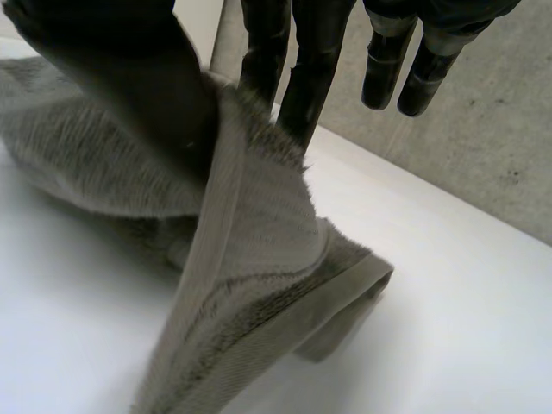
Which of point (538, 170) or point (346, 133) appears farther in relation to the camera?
point (346, 133)

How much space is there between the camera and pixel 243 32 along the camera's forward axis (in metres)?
0.874

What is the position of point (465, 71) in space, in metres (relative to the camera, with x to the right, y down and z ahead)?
(0.322, -0.223, 0.563)

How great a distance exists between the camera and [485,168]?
567 millimetres

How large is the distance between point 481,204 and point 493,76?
21.0 cm

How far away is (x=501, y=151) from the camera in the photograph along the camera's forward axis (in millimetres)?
548

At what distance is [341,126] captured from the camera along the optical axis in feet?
2.392

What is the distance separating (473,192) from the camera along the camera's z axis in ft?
1.914

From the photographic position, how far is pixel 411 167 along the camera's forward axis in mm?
645

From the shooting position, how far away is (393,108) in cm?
65.1

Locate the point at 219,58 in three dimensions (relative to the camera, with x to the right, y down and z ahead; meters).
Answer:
(-0.148, -0.405, 0.940)

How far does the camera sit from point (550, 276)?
45.2 centimetres

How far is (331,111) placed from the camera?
0.738 metres

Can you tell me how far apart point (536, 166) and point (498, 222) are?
0.101 m

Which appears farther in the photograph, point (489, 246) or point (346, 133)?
point (346, 133)

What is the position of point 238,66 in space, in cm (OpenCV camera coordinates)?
(-9.2, -36.6, 90.4)

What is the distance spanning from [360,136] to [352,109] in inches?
2.39

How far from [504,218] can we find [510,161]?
9.4cm

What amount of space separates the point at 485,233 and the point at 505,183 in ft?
0.350

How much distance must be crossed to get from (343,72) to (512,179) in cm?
37.3
